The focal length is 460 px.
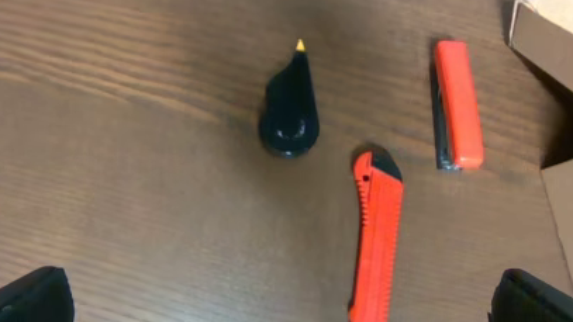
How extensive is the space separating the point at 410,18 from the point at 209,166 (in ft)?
0.702

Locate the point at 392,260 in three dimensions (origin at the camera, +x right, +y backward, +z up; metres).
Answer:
(0.076, -0.336, -0.071)

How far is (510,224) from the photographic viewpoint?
1.181ft

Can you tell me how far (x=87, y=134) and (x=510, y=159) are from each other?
0.335 m

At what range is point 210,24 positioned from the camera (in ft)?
1.238

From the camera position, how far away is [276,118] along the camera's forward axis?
0.344m

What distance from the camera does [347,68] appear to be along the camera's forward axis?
378 millimetres

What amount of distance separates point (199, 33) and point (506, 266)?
30.4 cm

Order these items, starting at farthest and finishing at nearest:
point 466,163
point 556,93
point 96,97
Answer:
point 556,93
point 96,97
point 466,163

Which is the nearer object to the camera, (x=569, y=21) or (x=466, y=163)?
(x=466, y=163)

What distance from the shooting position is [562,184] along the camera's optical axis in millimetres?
341

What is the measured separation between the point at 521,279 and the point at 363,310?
253 millimetres

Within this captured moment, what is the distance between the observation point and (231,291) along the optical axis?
335mm

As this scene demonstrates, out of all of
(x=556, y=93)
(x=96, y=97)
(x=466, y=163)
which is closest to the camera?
(x=466, y=163)

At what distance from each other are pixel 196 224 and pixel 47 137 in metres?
0.135

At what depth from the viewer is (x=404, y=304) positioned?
1.122ft

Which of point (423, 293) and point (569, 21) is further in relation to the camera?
point (569, 21)

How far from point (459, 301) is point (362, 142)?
0.451ft

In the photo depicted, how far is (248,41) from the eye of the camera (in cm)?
37.7

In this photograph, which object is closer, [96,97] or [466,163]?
[466,163]

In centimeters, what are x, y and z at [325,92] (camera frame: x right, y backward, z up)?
(3.2, -37.2, 5.7)

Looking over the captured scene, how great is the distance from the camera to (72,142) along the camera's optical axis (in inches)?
13.73

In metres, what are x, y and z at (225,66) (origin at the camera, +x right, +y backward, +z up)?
(-0.050, -0.370, 0.078)
